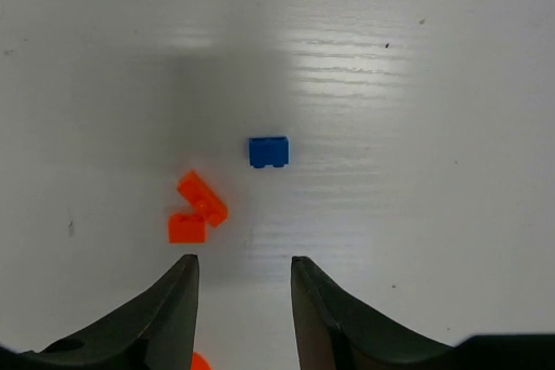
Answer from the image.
Question: Report the depth value at the small blue plastic brick seen at (266, 150). In millimetres, please.
Answer: about 170 mm

Question: For alignment with the small blue plastic brick seen at (266, 150), what lateral step should the arm take? In millimetres, please.
Answer: right 9 mm

